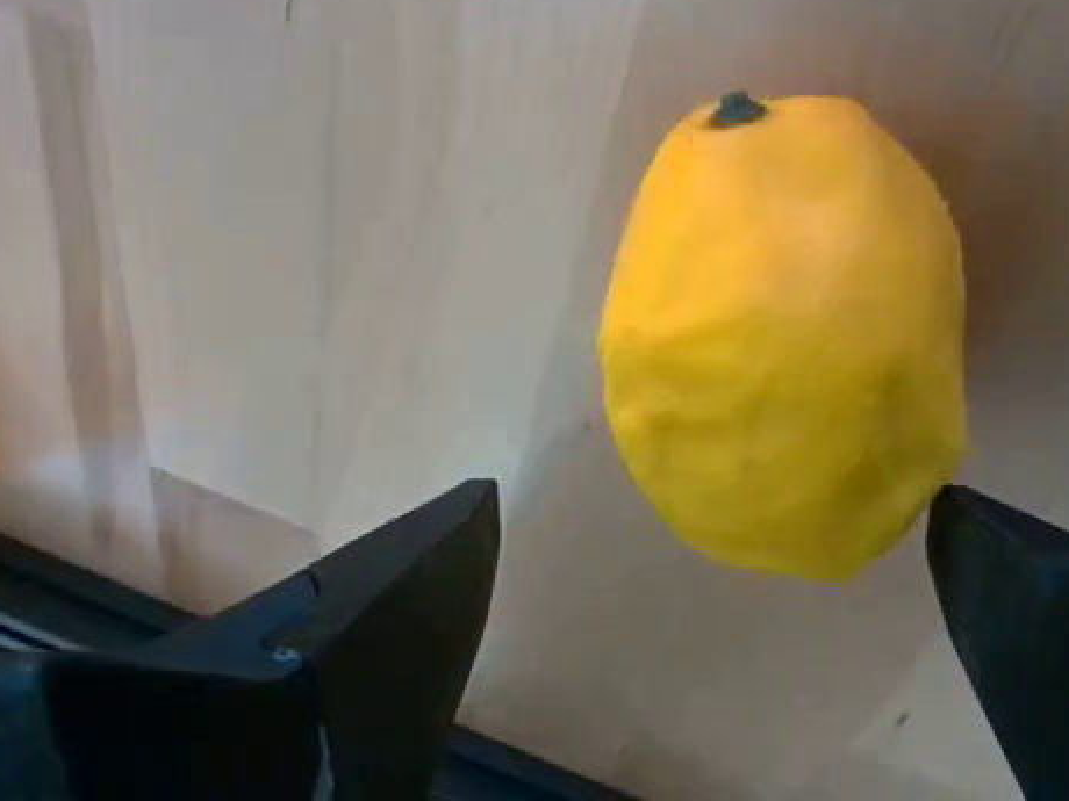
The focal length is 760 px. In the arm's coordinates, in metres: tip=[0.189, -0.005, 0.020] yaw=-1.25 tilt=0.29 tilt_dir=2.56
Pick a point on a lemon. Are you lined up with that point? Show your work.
Lemon: pixel (786, 333)
Going straight down, the gripper lands at: (694, 522)
Offset right in the image ≈ 0.009 m
Offset up in the image ≈ 0.035 m
Image right, in the arm's axes = (cos(yaw), sin(yaw)) = (cos(-1.25), sin(-1.25)) = (0.315, -0.949)
Image up, in the arm's axes = (-sin(yaw), cos(yaw)) = (0.949, 0.315)
Move = offset right · image right + offset up · image up = 0.009 · (0.315, -0.949) + 0.035 · (0.949, 0.315) = (0.036, 0.002) m
Goal = tip + move = (0.189, -0.005) + (0.036, 0.002) = (0.225, -0.003) m
Length of the move = √(0.036² + 0.002²) = 0.036 m
Lined up (within 0.02 m)? 0.036 ≥ 0.02, so no
